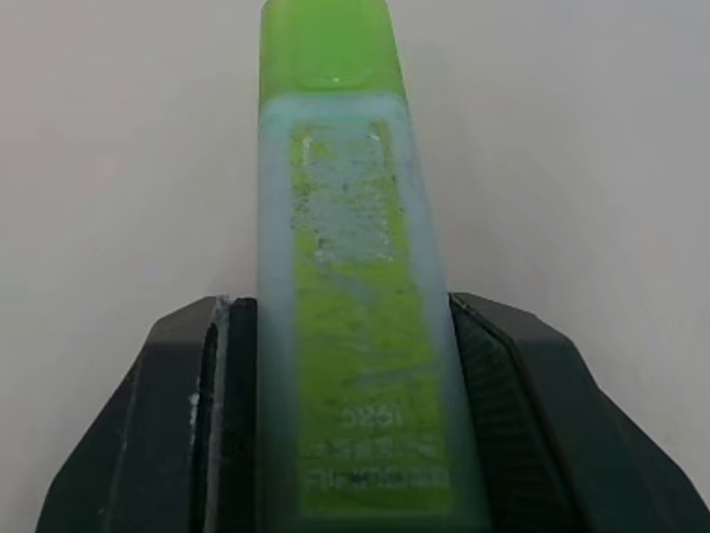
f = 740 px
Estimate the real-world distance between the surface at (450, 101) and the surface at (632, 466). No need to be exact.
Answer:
That's roughly 4 in.
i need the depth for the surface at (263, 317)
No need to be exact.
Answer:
Looks like 3 in.
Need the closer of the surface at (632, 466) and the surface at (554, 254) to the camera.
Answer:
the surface at (632, 466)
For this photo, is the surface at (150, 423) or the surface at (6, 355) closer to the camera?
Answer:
The nearer one is the surface at (150, 423).
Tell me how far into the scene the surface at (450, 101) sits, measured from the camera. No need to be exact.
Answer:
It's 6 in away.
